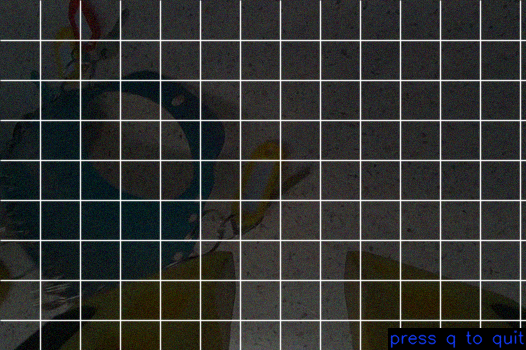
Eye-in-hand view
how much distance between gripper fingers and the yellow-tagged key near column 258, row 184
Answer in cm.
10.4
